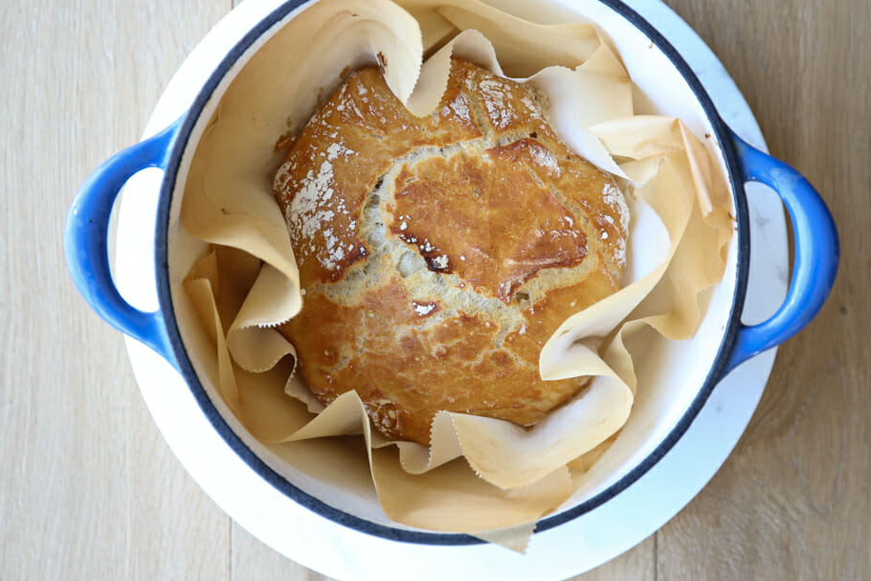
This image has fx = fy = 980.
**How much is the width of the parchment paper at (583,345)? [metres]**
0.254 m or so.

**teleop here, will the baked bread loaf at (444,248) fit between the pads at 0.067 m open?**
No

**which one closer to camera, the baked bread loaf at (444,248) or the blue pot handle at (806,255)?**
The blue pot handle is in front.

